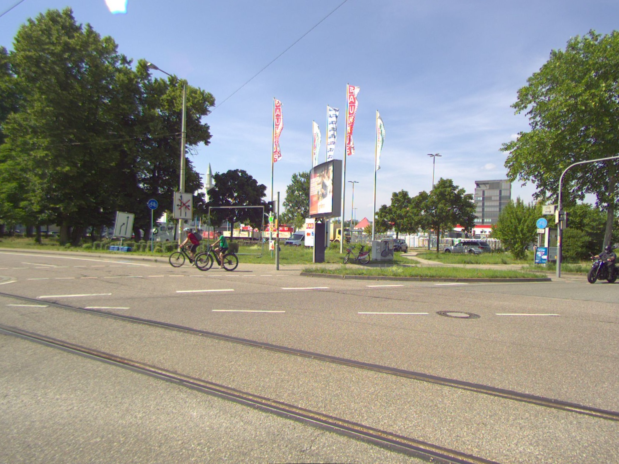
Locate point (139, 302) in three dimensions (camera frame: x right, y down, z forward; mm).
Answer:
(-3605, 1431, 8116)

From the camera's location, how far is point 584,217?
33.0 metres

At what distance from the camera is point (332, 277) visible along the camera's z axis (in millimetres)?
14109

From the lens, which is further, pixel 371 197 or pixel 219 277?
pixel 371 197

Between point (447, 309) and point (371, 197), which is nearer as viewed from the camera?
point (447, 309)

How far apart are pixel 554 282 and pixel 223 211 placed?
113ft

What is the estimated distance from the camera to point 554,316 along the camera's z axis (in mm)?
7652

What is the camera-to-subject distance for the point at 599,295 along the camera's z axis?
1080cm

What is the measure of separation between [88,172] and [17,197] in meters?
6.69

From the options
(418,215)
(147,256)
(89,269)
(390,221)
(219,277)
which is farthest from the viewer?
(390,221)

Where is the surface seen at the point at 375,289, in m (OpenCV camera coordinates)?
(1.93, 1.63, 11.16)

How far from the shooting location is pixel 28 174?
3694 cm

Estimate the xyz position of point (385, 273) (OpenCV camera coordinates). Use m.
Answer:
(3.02, 1.57, 15.01)

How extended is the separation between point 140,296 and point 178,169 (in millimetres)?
32508

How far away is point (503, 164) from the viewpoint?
24.8 m

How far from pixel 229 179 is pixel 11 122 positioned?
64.4 feet

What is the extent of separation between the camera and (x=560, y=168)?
20857 millimetres

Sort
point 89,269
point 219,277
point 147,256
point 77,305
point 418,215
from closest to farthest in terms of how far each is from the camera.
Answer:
point 77,305, point 219,277, point 89,269, point 147,256, point 418,215

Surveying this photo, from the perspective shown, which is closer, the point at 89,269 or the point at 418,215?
the point at 89,269

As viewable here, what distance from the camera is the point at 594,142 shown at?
20645 millimetres

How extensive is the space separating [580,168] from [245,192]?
30.5m

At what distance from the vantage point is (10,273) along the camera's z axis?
42.6 feet

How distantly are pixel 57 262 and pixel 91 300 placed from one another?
1132 centimetres
